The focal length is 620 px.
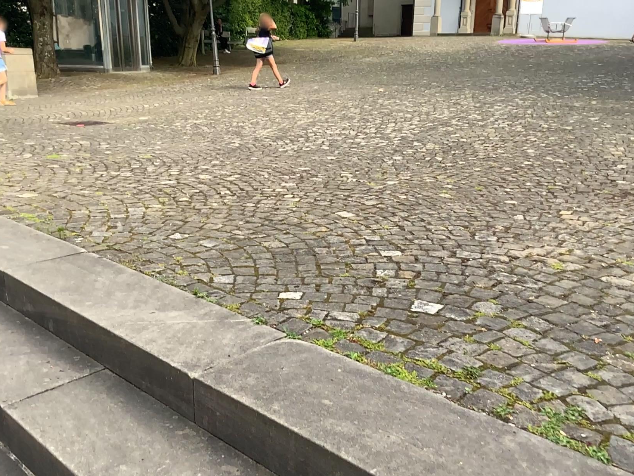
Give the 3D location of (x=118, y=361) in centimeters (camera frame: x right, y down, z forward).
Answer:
(-62, 39, 192)

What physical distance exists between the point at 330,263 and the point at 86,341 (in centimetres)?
104

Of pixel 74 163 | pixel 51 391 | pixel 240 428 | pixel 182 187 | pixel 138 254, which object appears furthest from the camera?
pixel 74 163

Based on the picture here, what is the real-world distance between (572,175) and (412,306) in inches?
119

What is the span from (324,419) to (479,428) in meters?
0.35

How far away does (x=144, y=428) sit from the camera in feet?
5.41

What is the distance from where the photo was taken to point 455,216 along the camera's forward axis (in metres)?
3.46

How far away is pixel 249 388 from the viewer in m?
1.57

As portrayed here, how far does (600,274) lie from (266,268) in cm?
138

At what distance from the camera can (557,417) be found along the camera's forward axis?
146cm

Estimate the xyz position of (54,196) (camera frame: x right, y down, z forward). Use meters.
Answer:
(-1.62, -0.26, 3.83)

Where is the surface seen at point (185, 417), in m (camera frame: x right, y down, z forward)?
(-0.36, 0.50, 1.70)

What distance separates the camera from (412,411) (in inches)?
58.0

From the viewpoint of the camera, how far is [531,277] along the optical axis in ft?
8.16

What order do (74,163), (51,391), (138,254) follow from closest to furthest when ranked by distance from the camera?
(51,391) < (138,254) < (74,163)

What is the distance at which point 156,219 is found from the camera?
3.32 metres

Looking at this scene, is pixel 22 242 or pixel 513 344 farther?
pixel 22 242

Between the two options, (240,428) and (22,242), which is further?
(22,242)

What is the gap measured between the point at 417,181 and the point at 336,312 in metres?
2.36

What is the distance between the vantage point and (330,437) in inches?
53.5

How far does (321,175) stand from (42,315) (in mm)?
2449

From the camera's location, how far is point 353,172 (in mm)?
4496

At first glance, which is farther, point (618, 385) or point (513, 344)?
point (513, 344)
